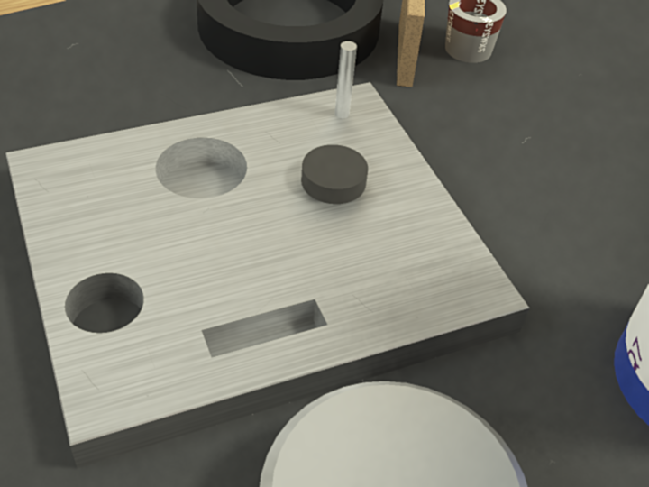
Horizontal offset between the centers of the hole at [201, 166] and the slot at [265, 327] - 9.5 cm
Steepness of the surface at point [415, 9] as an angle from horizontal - 2°
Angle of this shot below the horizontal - 47°
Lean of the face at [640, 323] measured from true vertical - 0°
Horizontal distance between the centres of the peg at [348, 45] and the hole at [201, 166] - 7.8 cm
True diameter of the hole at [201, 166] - 4.1 cm
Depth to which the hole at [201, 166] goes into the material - 1.5 cm
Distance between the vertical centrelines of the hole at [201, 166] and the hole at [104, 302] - 8.5 cm
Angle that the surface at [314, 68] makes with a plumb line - 0°
